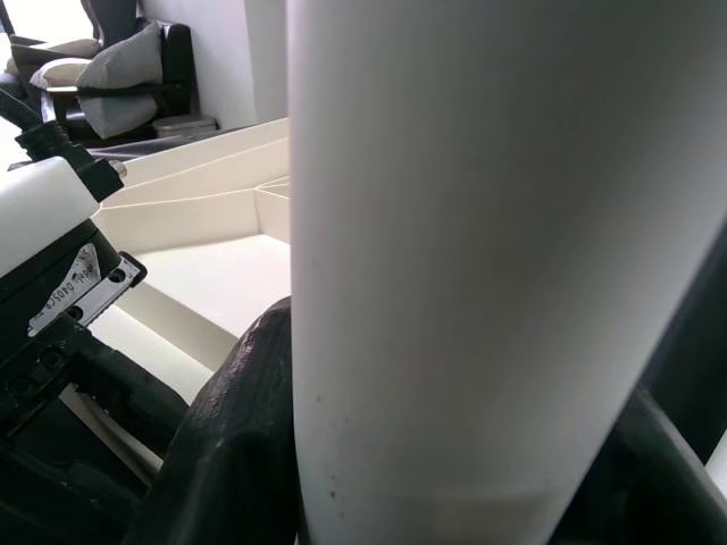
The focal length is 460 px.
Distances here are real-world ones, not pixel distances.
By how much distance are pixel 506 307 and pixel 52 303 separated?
0.339 feet

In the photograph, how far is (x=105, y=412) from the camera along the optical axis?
172mm

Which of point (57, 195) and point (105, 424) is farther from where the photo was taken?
point (105, 424)

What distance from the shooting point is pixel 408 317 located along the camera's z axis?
2.06 inches

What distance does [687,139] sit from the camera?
0.138ft

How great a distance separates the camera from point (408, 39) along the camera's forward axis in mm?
42

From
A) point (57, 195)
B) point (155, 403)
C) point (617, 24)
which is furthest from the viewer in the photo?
point (155, 403)

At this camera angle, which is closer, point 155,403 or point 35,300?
point 35,300

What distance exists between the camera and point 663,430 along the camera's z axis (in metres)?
0.060

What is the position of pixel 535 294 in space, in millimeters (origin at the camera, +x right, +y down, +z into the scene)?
(18, 3, 48)

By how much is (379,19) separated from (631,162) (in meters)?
0.027

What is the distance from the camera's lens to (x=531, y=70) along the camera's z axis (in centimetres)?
4.0

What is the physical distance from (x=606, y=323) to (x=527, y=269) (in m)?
0.013

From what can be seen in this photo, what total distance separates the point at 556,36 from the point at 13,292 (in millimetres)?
112

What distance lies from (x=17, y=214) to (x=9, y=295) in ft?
0.058

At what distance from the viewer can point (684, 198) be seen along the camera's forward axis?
46 mm

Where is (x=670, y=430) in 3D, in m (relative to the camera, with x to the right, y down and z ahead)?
(0.041, 0.022, 0.061)

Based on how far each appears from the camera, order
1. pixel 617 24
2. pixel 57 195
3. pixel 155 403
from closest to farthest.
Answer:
1. pixel 617 24
2. pixel 57 195
3. pixel 155 403

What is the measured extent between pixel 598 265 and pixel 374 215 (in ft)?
0.079

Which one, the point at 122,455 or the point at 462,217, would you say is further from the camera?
the point at 122,455

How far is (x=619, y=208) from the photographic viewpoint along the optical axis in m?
0.044

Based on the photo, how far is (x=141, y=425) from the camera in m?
0.166

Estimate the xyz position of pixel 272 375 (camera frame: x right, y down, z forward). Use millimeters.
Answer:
(-12, 14, 60)
